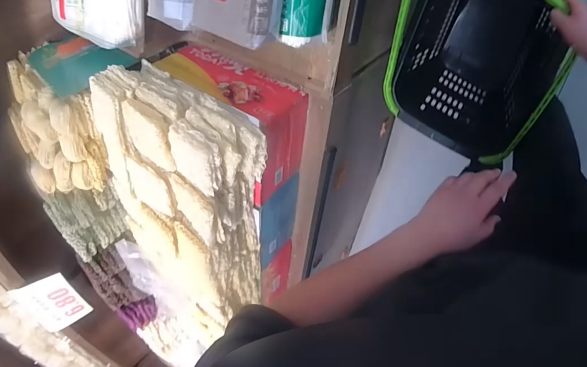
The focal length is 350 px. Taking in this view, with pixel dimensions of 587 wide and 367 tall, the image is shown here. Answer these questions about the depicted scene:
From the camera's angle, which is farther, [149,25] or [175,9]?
[149,25]

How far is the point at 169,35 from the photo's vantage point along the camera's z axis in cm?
72.0

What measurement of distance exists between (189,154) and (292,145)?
246 mm

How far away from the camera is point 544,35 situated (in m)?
0.760

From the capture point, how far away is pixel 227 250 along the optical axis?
2.292 feet

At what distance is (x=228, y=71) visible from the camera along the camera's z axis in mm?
678

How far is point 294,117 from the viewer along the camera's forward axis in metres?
0.655

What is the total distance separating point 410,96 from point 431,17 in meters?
0.225

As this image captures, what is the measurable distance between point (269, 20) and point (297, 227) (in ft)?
1.949

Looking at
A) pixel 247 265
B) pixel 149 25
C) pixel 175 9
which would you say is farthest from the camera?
pixel 247 265

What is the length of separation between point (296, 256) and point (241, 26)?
70.7 centimetres

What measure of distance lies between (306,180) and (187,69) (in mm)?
364

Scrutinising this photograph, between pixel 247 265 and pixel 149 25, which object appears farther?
pixel 247 265

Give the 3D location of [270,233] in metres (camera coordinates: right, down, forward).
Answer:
(-0.056, 0.123, 0.840)

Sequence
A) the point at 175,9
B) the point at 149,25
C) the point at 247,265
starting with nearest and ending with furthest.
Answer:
1. the point at 175,9
2. the point at 149,25
3. the point at 247,265

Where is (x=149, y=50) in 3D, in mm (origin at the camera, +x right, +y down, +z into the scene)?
(-323, -280, 670)

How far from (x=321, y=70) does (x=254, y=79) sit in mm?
145

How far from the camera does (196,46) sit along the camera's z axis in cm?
73.4

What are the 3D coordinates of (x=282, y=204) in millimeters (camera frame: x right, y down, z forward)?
(-27, 49, 826)

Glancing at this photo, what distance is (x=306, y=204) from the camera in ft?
2.749

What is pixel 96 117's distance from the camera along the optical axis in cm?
61.2

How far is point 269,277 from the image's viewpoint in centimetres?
96.8
